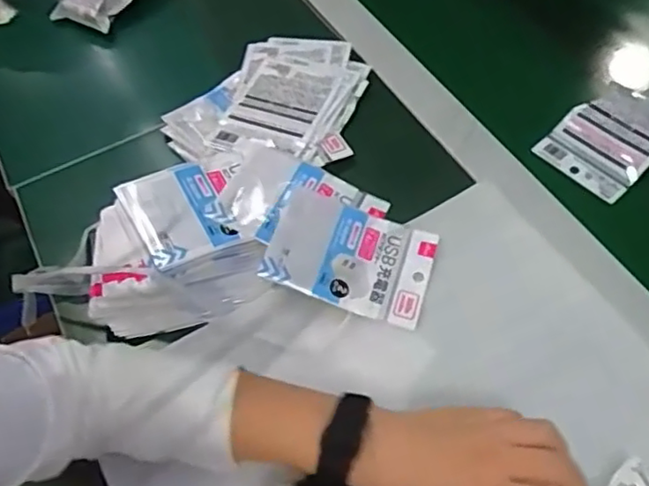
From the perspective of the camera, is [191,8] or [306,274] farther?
[191,8]

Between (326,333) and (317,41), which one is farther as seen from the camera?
(317,41)

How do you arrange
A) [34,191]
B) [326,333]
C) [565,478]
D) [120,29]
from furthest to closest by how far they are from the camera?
[120,29] → [34,191] → [326,333] → [565,478]

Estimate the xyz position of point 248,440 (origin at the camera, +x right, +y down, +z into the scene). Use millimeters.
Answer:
(-49, 127, 402)

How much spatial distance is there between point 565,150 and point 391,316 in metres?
0.264

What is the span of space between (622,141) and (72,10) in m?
0.646

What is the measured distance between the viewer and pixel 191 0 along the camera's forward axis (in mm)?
822

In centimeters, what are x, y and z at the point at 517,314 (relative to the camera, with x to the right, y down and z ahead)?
(15.8, 5.8, 50.8)

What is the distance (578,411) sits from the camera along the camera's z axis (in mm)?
459

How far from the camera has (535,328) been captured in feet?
1.637

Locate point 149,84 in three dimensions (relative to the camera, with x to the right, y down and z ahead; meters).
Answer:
(-0.217, -0.197, 0.793)

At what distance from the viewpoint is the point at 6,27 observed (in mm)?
814

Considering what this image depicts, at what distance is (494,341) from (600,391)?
8.6 cm

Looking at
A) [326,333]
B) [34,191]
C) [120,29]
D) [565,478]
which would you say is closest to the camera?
[565,478]

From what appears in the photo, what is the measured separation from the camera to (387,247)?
21.85 inches

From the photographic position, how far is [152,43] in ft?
2.559

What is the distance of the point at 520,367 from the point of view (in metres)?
0.484

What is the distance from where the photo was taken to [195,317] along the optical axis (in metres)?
0.546

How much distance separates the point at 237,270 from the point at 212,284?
2.4 cm

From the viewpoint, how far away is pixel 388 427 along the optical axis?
0.394 meters

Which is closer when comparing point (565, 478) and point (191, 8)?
point (565, 478)

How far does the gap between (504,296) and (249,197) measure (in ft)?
0.771

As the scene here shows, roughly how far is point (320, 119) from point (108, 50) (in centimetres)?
30.6
